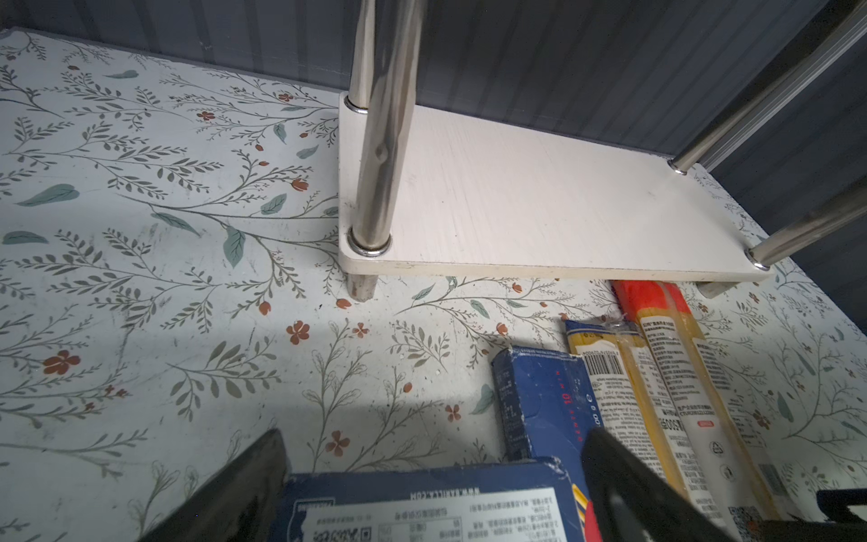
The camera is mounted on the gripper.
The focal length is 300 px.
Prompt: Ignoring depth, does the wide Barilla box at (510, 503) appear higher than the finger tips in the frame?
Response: no

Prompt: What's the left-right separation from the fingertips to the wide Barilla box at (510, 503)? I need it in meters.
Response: right by 0.036

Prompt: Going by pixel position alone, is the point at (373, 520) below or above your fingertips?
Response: below

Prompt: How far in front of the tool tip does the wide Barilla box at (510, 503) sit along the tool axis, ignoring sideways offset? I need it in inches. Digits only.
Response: 0.7

